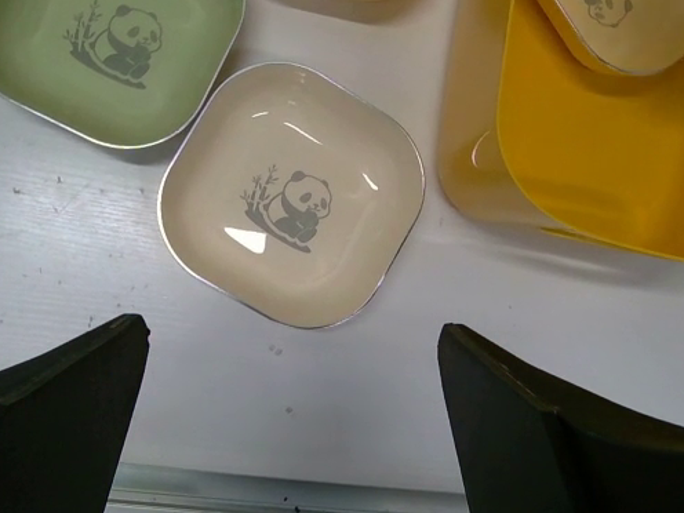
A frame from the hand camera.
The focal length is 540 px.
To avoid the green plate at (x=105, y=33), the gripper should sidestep right.
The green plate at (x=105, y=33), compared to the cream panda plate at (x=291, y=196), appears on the left side in the image.
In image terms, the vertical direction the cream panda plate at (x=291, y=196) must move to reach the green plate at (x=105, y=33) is up.
